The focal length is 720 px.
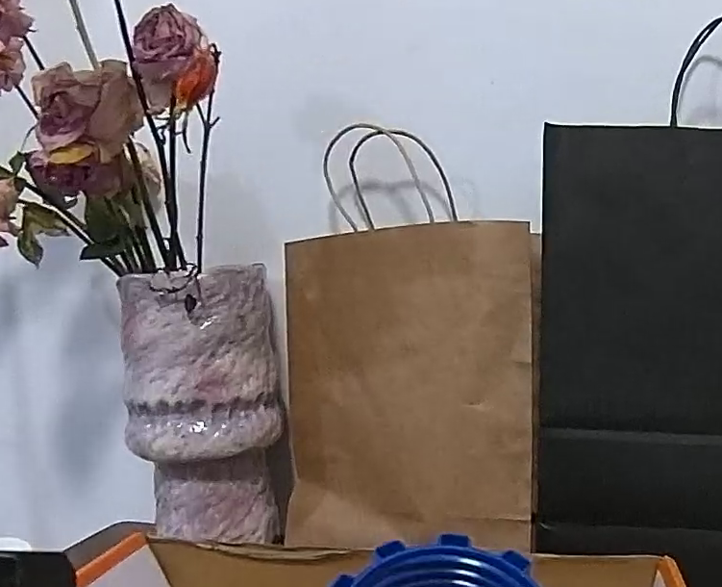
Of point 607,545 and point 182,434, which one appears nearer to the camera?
point 607,545

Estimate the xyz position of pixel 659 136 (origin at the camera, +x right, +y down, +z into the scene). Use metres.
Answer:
(0.182, -0.106, 0.418)

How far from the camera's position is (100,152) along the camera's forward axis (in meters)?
0.466

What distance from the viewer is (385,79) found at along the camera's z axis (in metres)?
0.585

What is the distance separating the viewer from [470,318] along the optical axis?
500mm

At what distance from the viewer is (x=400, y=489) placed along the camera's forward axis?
50.8 cm

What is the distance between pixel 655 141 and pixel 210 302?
328 millimetres

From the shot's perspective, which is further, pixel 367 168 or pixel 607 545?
pixel 367 168

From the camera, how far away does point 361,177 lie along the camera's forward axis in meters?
0.595

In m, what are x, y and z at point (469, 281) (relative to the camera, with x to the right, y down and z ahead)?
(0.076, -0.009, 0.503)

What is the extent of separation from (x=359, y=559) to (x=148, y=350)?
238 millimetres

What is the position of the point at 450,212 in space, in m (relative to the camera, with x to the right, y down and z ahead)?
(0.070, -0.066, 0.568)

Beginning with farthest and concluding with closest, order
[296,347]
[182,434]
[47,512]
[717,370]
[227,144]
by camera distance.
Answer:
[47,512], [227,144], [296,347], [182,434], [717,370]

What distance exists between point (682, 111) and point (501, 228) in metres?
0.174

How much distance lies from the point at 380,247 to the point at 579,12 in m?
0.249

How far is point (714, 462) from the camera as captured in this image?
394mm

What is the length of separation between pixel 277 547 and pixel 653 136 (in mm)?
343

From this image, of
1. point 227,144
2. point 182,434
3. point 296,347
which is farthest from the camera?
point 227,144

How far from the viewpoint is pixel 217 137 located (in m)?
0.644

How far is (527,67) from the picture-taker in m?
0.542

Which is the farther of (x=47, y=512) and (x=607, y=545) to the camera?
(x=47, y=512)

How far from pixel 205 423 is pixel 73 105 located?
25.1 centimetres

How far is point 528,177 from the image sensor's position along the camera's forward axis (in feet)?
1.786
